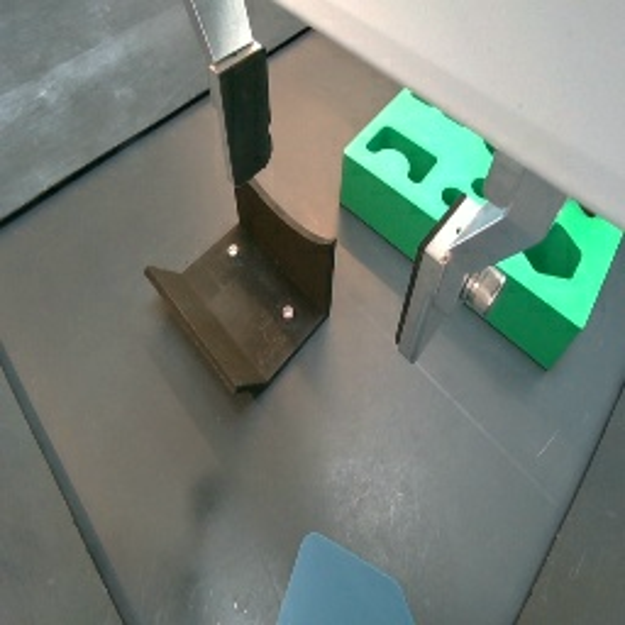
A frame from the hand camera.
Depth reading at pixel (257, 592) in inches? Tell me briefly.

The image puts pixel (257, 592) at a depth of 9.8 inches.

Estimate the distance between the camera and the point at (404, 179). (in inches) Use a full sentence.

Relative to the camera, the point at (404, 179) sits at a depth of 13.7 inches.

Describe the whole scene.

A gripper with two metal fingers reaches over a grey work surface, where a dark bracket-like part with two screws sits near one finger. A bright green block with shaped cutouts is partly hidden behind the other finger. A flat blue piece pokes in at the bottom edge.

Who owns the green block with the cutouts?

Can't tell from the photo.

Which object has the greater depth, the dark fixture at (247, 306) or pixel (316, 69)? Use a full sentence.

Of the dark fixture at (247, 306) and pixel (316, 69), the one farther from the camera is pixel (316, 69).

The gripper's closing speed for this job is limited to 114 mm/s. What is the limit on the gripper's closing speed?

The closing speed is limited to 114 mm/s.

